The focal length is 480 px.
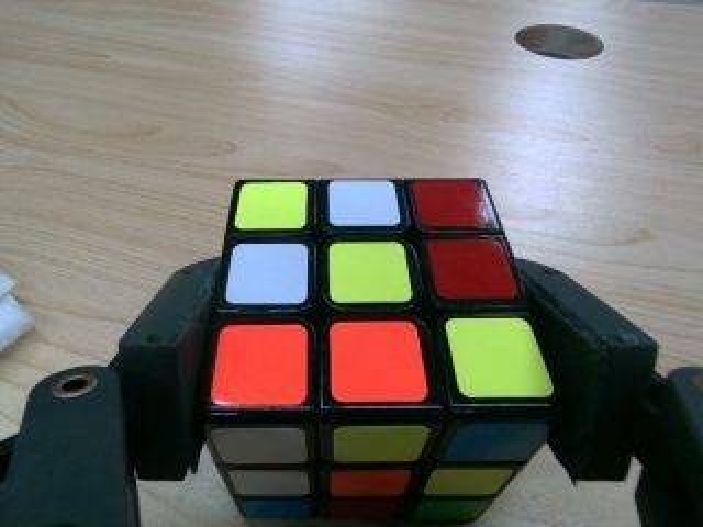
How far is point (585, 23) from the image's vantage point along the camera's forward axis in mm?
310

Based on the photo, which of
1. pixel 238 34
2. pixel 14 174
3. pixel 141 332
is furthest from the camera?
pixel 238 34

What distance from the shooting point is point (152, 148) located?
0.21 metres

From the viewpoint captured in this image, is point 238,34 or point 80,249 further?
point 238,34

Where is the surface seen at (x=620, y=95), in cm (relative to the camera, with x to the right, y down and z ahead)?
(13.6, -8.5, 24.9)

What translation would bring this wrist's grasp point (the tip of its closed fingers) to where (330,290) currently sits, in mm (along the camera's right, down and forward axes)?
(-6, -4, -35)

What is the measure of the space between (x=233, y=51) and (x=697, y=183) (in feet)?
0.79

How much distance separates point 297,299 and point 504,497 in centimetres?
7.9

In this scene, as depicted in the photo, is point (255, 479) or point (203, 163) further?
point (203, 163)

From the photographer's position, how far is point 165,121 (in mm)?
225

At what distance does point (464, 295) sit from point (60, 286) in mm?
141

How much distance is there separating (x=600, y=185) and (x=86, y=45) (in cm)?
29.5

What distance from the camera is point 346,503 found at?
0.298 feet

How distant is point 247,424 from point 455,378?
30 mm

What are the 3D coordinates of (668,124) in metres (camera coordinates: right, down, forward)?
(0.148, -0.065, 0.230)

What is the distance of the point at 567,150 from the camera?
0.704 ft

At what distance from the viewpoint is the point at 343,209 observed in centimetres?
8.9

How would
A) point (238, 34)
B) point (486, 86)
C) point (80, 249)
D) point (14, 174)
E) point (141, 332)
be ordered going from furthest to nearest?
point (238, 34) > point (486, 86) > point (14, 174) > point (80, 249) > point (141, 332)

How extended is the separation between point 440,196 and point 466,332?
0.03 metres

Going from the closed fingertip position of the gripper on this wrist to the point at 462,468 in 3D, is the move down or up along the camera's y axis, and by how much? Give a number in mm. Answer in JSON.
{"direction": "down", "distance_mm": 25}

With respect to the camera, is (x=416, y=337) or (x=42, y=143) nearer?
(x=416, y=337)

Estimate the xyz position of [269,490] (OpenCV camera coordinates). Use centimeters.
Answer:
(-1.5, 4.1, 8.4)

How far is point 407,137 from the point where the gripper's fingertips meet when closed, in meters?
0.13

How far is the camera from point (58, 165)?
0.657 ft

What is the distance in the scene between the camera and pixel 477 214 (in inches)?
3.56

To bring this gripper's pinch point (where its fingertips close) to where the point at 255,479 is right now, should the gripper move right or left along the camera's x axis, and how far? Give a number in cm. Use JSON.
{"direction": "left", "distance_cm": 1.8}

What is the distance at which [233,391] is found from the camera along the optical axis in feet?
0.22
